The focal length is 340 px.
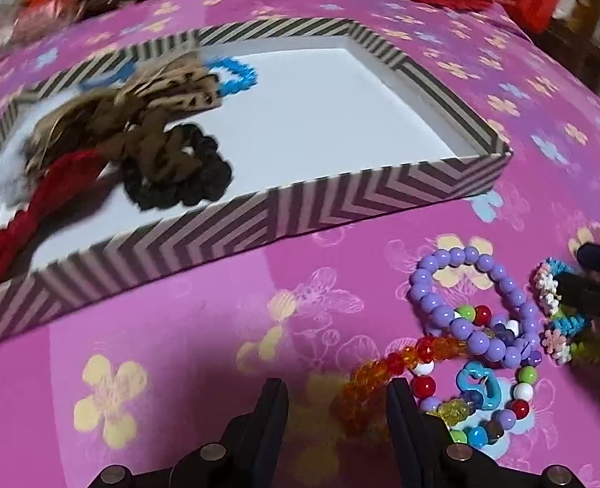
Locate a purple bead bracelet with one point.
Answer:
(476, 304)

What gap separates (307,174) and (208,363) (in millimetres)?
116

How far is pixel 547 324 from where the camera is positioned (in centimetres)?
14.4

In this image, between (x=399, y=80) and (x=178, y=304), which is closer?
(x=178, y=304)

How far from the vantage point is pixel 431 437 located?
7.3cm

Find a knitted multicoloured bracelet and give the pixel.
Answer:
[559, 316]

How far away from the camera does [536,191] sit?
0.211 m

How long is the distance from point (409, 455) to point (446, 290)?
3.97 inches

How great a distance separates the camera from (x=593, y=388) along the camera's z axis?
0.122 m

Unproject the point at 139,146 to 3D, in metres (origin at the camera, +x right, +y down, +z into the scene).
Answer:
(-0.076, -0.049, 0.146)

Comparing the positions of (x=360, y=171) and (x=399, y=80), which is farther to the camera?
(x=399, y=80)

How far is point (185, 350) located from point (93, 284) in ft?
0.164

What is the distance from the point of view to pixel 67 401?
11.3 cm

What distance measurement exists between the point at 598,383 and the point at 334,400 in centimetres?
15.5

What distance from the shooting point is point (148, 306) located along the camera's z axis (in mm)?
141

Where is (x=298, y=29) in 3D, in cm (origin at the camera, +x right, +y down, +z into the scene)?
(-0.7, -20.9, 28.4)

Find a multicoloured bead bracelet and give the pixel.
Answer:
(482, 410)

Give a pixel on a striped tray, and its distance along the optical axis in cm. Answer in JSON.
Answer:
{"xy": [237, 222], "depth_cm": 13.7}

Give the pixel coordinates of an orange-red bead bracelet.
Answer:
(393,371)

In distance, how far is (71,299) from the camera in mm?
127

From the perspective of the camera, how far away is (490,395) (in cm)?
11.8

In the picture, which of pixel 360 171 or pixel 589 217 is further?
pixel 589 217
